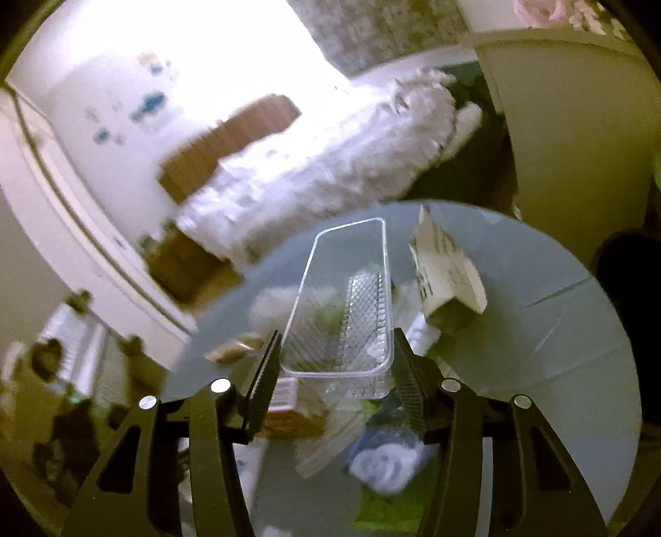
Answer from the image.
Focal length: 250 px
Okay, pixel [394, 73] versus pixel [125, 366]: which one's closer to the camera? pixel [125, 366]
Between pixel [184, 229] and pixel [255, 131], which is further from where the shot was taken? pixel [255, 131]
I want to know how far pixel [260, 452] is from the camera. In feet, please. 0.6 feet
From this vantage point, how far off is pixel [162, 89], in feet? 5.1 feet
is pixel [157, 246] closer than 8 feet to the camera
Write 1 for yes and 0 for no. 1
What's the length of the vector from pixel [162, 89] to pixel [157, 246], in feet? 5.2 feet
